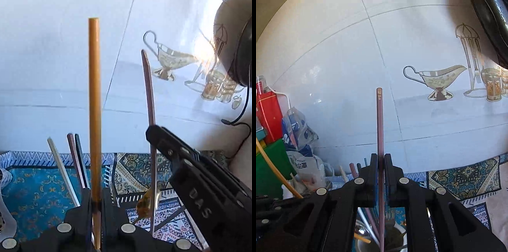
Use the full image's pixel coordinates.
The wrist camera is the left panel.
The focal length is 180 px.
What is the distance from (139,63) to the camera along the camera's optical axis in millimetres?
289

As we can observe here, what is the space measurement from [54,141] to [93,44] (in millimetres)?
278

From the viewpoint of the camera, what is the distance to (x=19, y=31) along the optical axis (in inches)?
7.49

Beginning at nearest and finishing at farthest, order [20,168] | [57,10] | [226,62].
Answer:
[57,10]
[20,168]
[226,62]

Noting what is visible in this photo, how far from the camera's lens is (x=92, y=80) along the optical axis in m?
0.087

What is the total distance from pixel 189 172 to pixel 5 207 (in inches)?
9.88

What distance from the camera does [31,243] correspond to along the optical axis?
58mm

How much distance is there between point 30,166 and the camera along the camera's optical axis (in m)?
0.316

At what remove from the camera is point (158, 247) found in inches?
2.54

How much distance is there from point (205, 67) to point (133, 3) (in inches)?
7.87

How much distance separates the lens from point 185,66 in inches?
12.69

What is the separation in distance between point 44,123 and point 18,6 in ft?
0.675

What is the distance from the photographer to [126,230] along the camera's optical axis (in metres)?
0.071

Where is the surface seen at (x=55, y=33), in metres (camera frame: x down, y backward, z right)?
(-0.135, -0.214, -0.093)

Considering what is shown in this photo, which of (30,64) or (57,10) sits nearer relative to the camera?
(57,10)

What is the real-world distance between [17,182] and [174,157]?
0.324 meters

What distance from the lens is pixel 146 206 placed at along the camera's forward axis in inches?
8.80

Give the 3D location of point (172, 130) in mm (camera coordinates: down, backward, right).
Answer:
(10, -419, 111)

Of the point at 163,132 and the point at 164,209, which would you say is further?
the point at 164,209

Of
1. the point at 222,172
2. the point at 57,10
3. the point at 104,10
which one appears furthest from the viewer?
the point at 104,10

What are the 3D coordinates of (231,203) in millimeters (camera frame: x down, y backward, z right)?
(43, -86, 66)

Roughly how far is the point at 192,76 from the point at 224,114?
7.68 inches

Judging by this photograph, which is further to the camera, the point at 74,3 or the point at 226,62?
the point at 226,62
